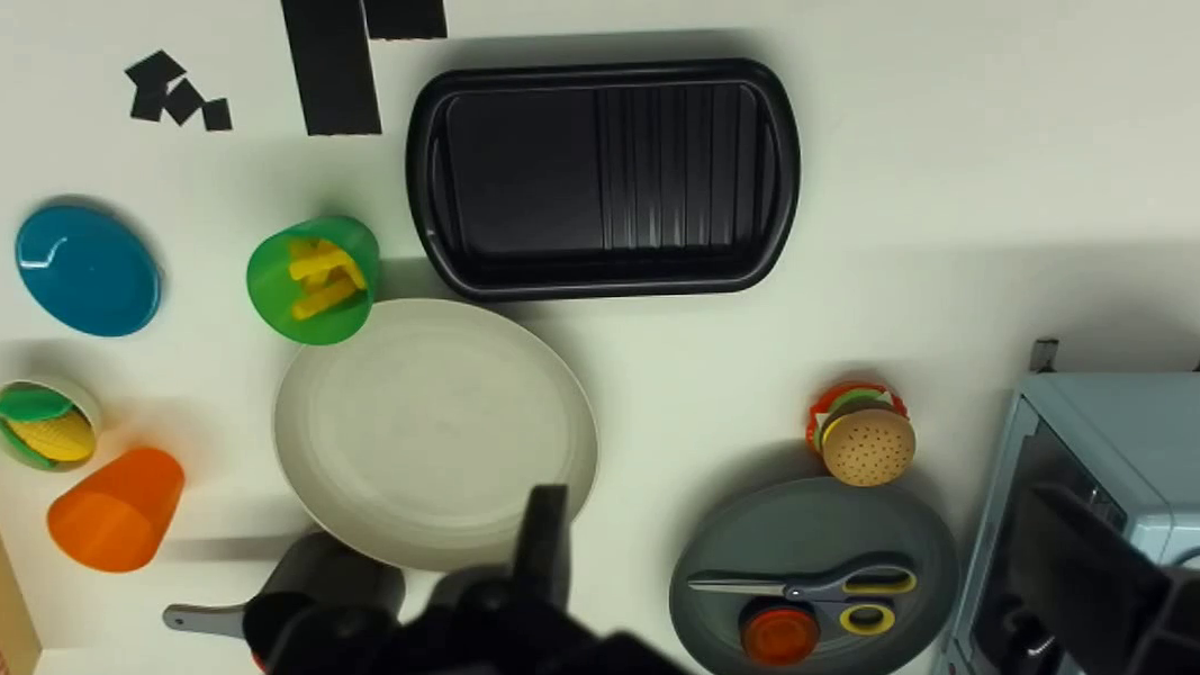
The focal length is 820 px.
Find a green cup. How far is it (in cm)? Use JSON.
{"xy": [271, 282], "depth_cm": 53.3}
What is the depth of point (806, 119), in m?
0.55
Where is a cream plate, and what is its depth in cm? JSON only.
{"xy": [434, 432], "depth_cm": 66.2}
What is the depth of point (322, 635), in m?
0.10
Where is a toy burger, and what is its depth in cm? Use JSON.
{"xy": [862, 432], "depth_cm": 60.2}
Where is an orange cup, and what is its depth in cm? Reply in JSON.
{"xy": [120, 511], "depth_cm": 61.1}
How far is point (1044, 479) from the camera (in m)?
0.59
